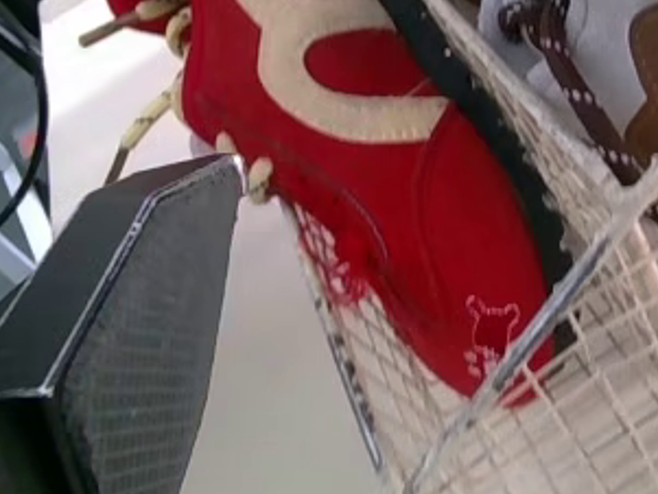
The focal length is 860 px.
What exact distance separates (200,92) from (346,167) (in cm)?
4.1

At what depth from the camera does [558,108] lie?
0.158 metres

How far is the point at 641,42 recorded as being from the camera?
0.456ft

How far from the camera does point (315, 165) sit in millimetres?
210

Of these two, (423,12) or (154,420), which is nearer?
(154,420)

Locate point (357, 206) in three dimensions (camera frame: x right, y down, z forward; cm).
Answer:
(0.7, -1.0, 21.0)

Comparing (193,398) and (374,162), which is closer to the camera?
(193,398)

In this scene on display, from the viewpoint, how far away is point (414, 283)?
213 millimetres

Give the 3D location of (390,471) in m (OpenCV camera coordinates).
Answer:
(0.012, 0.044, 0.172)

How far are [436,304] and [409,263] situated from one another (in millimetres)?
13

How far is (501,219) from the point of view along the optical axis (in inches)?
7.96

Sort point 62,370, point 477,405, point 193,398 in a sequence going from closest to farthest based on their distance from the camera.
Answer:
point 62,370 → point 193,398 → point 477,405

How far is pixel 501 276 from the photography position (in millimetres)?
204

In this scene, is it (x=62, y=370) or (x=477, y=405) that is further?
(x=477, y=405)

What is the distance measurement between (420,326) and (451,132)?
5.2 cm

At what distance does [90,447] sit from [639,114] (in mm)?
114

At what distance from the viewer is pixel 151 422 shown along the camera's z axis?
8.0cm

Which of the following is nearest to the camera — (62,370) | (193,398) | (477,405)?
(62,370)

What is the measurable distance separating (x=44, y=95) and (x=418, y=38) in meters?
0.462

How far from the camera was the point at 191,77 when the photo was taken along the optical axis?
0.711 ft

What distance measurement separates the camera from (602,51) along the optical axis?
5.70 inches

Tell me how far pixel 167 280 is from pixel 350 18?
0.137 meters

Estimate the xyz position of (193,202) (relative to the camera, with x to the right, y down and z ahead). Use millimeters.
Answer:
(-14, -5, 91)
